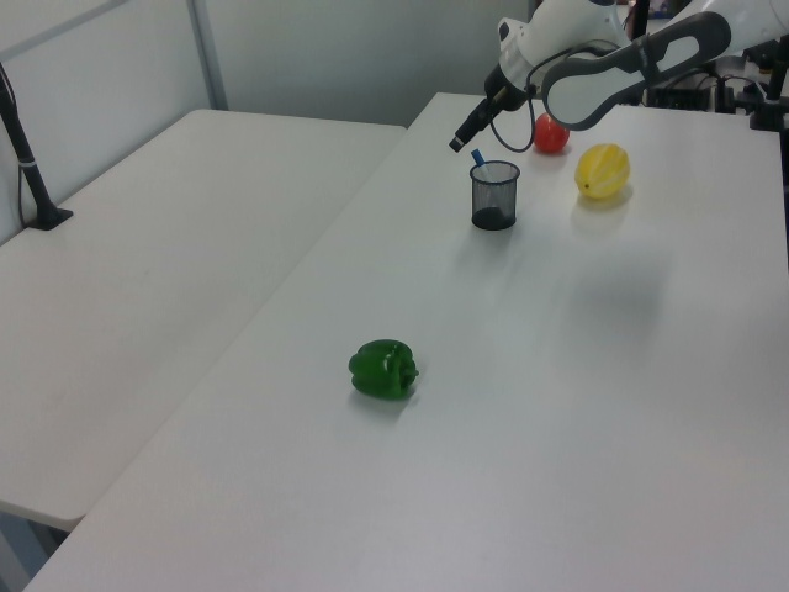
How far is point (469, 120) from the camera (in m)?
1.219
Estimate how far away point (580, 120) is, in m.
1.045
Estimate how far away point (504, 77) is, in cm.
118.5
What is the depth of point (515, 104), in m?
1.208
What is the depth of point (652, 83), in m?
0.980
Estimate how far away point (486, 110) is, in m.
1.224
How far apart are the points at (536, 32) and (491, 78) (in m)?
0.123
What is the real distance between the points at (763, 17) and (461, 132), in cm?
47.9
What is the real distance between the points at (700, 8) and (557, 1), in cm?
20.9
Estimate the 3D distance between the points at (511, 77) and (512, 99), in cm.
4.4
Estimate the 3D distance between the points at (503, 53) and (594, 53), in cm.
17.0
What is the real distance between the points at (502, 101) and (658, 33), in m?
0.299
